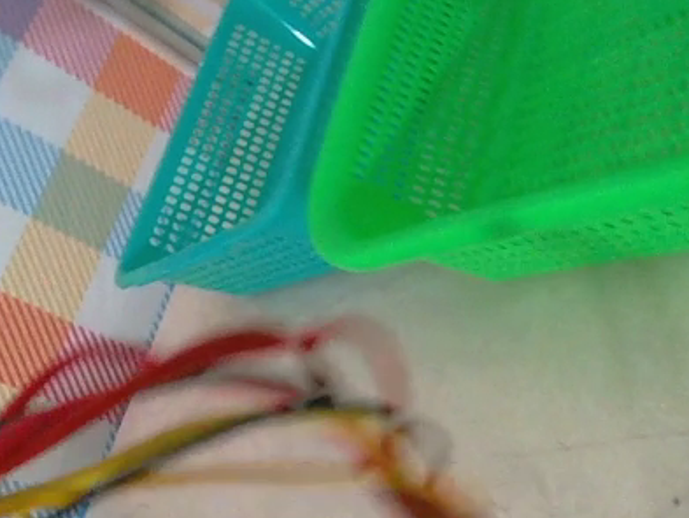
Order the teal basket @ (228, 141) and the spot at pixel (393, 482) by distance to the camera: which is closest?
spot at pixel (393, 482)
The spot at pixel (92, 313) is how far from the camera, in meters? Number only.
0.76
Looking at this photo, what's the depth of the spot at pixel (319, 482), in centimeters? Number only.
41
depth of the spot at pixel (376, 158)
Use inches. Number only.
15
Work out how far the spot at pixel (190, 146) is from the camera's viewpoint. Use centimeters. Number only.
63
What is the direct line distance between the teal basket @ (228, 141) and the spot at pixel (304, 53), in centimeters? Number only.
14
